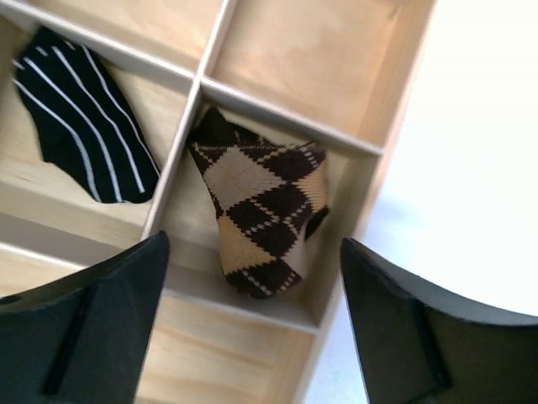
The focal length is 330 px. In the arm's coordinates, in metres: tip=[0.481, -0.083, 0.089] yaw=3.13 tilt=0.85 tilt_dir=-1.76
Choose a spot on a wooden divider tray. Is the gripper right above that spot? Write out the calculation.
Wooden divider tray: at (299, 71)
Going straight down, the gripper lands at: (247, 235)
Gap right in the picture ~ 0.040 m
Gap up in the picture ~ 0.102 m
Picture right, in the arm's axes = (cos(yaw), sin(yaw)) = (cos(3.13), sin(3.13)) = (-1.000, 0.012)
Picture up, in the arm's axes = (-sin(yaw), cos(yaw)) = (-0.012, -1.000)
Move = gap right * picture right + gap up * picture up = 0.040 * (-1.000, 0.012) + 0.102 * (-0.012, -1.000) = (-0.041, -0.102) m
New position = tip + move = (0.481, -0.083) + (-0.041, -0.102) = (0.440, -0.185) m
Length of the move = sqrt((-0.041)**2 + (-0.102)**2) = 0.110 m
Lined up (within 0.02 m)? 0.110 >= 0.02, so no
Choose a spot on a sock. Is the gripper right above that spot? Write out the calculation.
Sock: at (90, 135)
Going straight down, the gripper lands at: (247, 235)
Gap right in the picture ~ -0.081 m
Gap up in the picture ~ 0.050 m
Picture right, in the arm's axes = (cos(yaw), sin(yaw)) = (cos(3.13), sin(3.13)) = (-1.000, 0.012)
Picture up, in the arm's axes = (-sin(yaw), cos(yaw)) = (-0.012, -1.000)
Move = gap right * picture right + gap up * picture up = -0.081 * (-1.000, 0.012) + 0.050 * (-0.012, -1.000) = (0.080, -0.051) m
New position = tip + move = (0.481, -0.083) + (0.080, -0.051) = (0.561, -0.134) m
Length of the move = sqrt(0.080**2 + (-0.051)**2) = 0.095 m
Lined up (within 0.02 m)? 0.095 >= 0.02, so no
